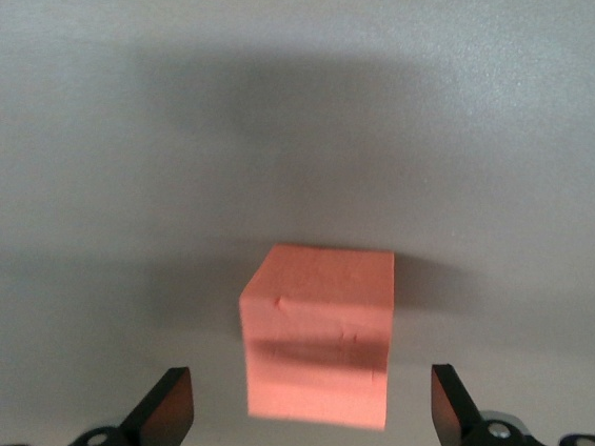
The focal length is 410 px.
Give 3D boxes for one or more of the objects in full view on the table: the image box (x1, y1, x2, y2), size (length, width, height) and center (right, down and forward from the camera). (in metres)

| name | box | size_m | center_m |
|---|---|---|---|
| orange foam block | [240, 245, 394, 429] | [0.062, 0.062, 0.060] | [0.014, 0.050, 0.200] |

